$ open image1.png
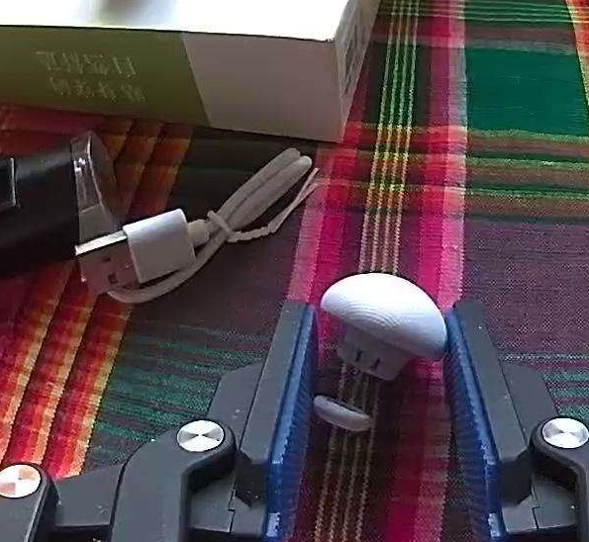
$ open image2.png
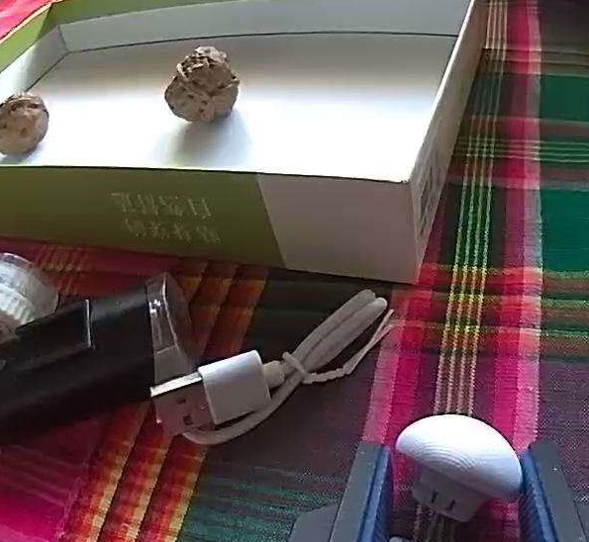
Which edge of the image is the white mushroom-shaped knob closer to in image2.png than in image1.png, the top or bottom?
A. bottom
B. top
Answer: A
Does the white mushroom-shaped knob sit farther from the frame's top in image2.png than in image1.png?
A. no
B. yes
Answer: B
